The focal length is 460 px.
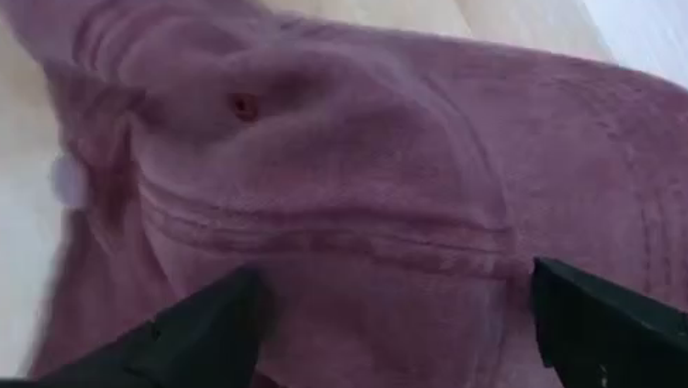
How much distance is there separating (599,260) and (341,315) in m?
0.062

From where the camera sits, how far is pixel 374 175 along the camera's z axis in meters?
0.085

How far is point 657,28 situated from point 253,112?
165mm

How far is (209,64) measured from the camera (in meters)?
0.091

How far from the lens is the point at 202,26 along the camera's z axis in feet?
0.313

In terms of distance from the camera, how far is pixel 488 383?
9.9 cm

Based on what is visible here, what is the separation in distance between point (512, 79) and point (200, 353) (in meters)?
0.106

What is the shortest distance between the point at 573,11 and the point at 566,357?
0.451 ft

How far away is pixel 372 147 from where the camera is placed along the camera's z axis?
85 mm

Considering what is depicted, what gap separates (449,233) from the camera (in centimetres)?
8.5

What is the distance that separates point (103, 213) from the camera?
0.127m

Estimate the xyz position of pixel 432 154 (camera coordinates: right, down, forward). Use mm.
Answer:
(16, -7, 85)

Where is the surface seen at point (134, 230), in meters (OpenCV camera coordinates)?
(-0.056, 0.010, 0.122)

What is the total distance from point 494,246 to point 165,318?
0.061m

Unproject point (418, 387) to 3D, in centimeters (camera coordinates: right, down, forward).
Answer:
(1.5, 3.9, 9.1)

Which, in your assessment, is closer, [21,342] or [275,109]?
[275,109]

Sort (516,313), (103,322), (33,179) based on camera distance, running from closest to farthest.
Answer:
(516,313), (103,322), (33,179)

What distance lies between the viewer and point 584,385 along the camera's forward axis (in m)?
0.084

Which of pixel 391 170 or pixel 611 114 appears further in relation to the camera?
pixel 611 114

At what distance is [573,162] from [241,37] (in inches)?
3.30

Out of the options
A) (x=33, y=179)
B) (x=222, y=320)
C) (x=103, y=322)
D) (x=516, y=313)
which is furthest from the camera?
(x=33, y=179)

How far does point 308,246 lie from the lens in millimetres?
89

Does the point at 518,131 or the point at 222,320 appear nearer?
the point at 222,320
